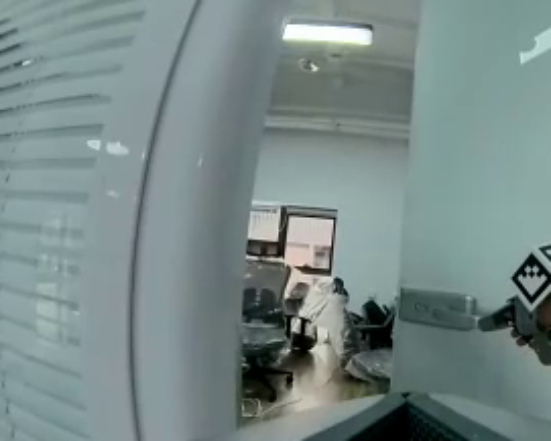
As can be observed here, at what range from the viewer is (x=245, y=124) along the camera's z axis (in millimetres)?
177

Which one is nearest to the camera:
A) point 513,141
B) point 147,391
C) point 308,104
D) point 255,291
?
point 147,391

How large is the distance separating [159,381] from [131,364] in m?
0.017

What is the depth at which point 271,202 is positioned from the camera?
14.146 ft

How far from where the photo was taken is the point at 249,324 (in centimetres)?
277.8

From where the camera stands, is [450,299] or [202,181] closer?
[202,181]

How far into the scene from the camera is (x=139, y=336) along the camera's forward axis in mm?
154

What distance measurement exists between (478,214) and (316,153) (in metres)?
3.701

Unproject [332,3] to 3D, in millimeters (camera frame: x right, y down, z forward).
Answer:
(403, -2126, 2698)

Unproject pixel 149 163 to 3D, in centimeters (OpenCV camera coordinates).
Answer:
(-6.4, -2.8, 16.2)

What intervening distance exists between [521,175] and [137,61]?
583 mm

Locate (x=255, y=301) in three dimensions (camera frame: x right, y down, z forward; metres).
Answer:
(-0.204, 0.734, 2.847)

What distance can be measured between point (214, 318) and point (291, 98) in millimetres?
4117

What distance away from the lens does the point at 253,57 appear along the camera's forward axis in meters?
0.175

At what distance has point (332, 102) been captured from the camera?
3707mm

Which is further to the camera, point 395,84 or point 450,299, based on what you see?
point 395,84

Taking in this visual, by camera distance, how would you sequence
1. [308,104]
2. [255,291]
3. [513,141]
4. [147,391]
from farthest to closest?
[308,104], [255,291], [513,141], [147,391]

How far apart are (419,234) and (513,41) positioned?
0.475 m

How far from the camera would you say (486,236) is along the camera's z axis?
1.572ft

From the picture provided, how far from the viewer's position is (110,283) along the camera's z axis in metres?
0.162

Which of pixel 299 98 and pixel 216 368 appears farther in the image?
pixel 299 98

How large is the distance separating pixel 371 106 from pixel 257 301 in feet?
8.329

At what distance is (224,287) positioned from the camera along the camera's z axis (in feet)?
0.555
